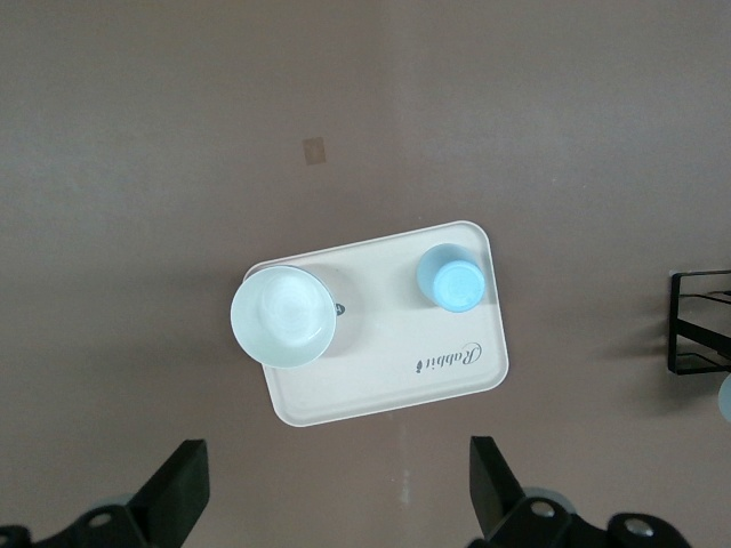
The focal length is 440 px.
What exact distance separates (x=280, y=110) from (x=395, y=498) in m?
0.526

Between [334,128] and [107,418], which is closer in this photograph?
[334,128]

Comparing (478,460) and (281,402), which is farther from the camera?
(281,402)

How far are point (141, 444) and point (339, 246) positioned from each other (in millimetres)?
380

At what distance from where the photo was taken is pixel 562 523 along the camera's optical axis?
9.9 centimetres

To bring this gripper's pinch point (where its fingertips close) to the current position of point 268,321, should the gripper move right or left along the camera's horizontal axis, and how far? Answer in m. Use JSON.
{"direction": "left", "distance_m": 0.112}

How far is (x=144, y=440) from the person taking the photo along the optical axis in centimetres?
59.0

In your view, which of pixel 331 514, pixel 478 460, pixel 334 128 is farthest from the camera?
pixel 331 514

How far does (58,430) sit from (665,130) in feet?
2.825

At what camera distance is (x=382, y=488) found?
60.1 cm

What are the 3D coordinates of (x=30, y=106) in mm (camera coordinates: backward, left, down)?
(-520, 401, -204)

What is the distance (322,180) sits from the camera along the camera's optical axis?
0.534m

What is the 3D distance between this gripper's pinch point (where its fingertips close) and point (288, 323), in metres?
0.390

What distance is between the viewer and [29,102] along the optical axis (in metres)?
0.519

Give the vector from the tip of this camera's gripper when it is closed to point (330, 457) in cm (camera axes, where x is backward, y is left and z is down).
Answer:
(-42.9, 4.1, 17.8)

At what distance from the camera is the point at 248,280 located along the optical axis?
0.502 meters

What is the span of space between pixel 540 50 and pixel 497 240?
22.4 centimetres

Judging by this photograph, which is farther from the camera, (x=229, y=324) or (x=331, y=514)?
(x=331, y=514)

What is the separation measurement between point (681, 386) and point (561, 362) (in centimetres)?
16.4

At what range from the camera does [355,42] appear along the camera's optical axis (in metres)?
0.508

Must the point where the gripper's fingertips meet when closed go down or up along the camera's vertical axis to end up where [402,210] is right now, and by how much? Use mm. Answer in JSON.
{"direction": "up", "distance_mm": 145}

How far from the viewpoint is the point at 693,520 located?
0.607m

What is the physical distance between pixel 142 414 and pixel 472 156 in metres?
0.539

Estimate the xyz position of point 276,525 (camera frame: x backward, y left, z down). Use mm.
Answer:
(-610, 128, 343)

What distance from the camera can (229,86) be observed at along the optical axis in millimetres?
516

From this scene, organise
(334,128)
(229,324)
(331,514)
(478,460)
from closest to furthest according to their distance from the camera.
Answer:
(478,460)
(334,128)
(229,324)
(331,514)

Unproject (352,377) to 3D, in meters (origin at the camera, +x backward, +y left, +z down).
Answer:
(-0.573, 0.022, 0.127)
